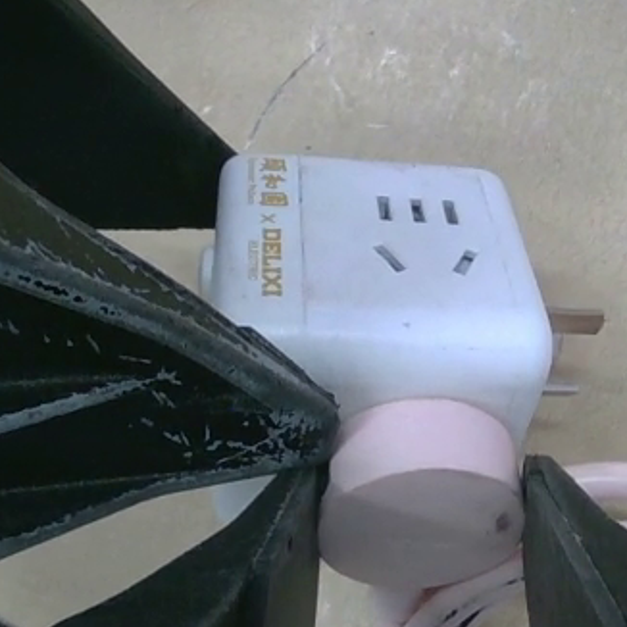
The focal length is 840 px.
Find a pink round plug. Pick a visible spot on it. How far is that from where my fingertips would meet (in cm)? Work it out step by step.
Where the fingertips would meet: pixel (424, 479), depth ≈ 14.8 cm
Pink round plug: pixel (422, 501), depth ≈ 13.2 cm
Ahead = object depth - fingertip depth = 13.2 - 14.8 = -1.6 cm
Right of the fingertips ≈ 0.0 cm
Down from the fingertips ≈ 0.1 cm
Straight-line distance = sqrt(ahead^2 + right^2 + down^2) = sqrt((-1.6)^2 + 0.0^2 + 0.1^2) = 1.6 cm
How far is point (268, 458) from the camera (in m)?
0.13
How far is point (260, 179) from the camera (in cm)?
15.6
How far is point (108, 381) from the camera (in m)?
0.11
